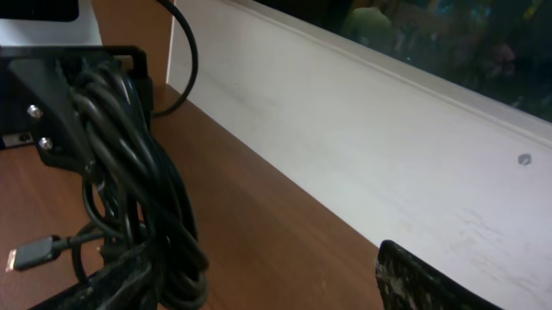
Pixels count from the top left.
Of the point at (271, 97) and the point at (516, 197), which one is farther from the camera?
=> the point at (271, 97)
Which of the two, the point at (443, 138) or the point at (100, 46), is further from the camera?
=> the point at (443, 138)
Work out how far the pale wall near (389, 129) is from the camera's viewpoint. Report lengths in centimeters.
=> about 59.2 cm
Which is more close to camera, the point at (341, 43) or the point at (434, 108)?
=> the point at (434, 108)
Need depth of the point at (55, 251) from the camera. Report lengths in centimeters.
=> about 16.0 cm
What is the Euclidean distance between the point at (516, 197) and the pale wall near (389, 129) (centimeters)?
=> about 24.3 cm
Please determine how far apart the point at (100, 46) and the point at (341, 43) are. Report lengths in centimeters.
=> about 54.1 cm
